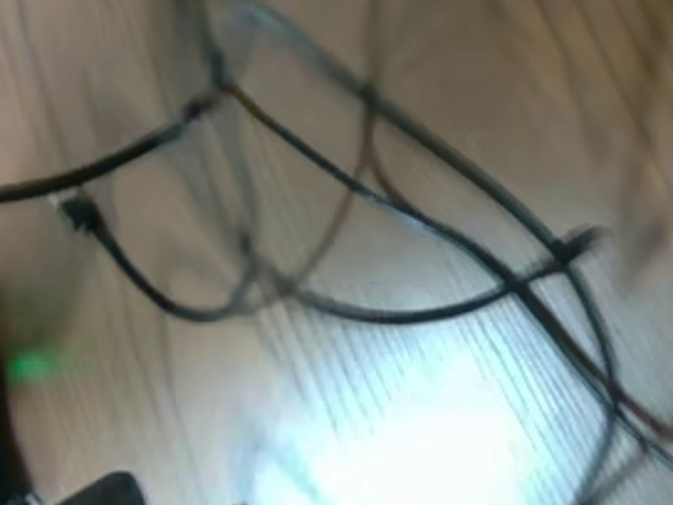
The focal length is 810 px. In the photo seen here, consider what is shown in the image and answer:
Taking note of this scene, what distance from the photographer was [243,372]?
41.8 centimetres

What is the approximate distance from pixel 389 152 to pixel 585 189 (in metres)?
0.10

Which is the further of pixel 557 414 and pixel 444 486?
pixel 444 486

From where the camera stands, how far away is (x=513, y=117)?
0.35 meters

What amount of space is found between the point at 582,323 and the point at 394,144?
12.4 centimetres

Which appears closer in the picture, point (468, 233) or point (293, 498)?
point (468, 233)

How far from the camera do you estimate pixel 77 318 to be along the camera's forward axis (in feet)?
1.61

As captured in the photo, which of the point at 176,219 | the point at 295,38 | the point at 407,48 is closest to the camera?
the point at 407,48

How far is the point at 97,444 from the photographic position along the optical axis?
472 mm

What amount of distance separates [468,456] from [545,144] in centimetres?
13.9

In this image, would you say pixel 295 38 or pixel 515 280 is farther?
pixel 295 38

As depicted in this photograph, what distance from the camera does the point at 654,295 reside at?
304 millimetres

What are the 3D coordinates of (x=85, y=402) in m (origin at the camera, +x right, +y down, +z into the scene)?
(-0.136, 0.084, 0.481)

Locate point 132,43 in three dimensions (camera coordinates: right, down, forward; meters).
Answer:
(-0.114, -0.120, 0.488)

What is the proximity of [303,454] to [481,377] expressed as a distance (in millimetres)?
101

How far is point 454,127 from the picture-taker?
363mm

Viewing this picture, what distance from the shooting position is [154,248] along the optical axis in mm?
462

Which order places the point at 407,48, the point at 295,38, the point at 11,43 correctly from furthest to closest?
the point at 11,43, the point at 295,38, the point at 407,48

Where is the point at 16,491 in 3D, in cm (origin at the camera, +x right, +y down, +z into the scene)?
(-18.1, 13.8, 50.5)

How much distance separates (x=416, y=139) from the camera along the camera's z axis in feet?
1.23

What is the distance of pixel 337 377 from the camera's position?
387 millimetres

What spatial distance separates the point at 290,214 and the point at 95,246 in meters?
0.14

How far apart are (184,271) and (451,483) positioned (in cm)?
18.7
